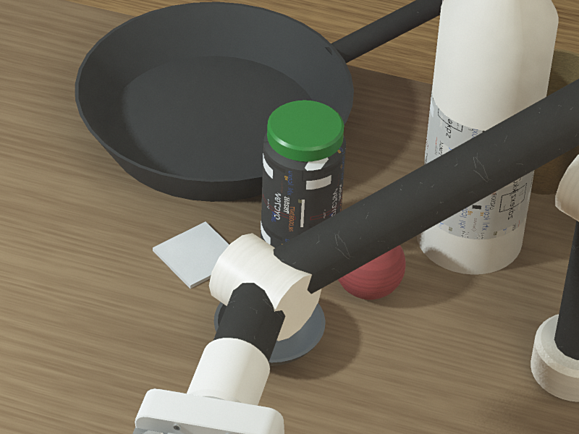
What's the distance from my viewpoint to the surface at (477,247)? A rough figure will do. 5 feet
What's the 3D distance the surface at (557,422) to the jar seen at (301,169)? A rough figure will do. 1 foot
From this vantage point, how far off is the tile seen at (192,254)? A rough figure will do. 5 feet
